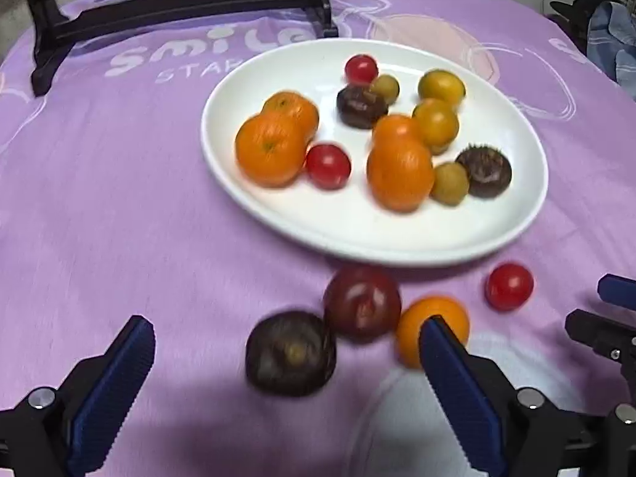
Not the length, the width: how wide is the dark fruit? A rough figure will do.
42 mm
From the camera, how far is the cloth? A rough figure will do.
250 mm
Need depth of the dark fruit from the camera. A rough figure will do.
167 mm
